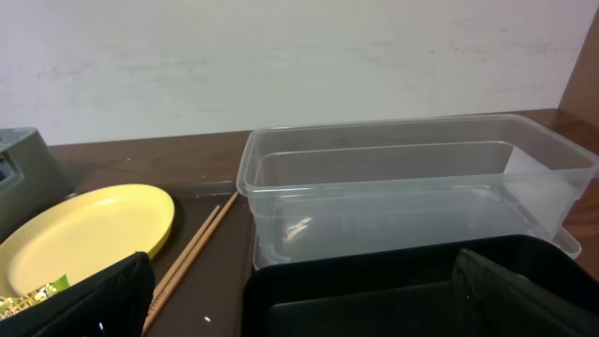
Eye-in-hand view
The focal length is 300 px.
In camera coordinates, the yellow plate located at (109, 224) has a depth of 385 millimeters.
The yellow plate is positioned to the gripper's left.
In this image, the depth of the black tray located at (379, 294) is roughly 266 millimeters.
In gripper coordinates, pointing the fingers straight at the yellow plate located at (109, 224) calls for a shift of 242 millimeters to the left and 155 millimeters down.
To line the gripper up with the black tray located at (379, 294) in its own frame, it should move 72 millimeters to the right and 141 millimeters down.
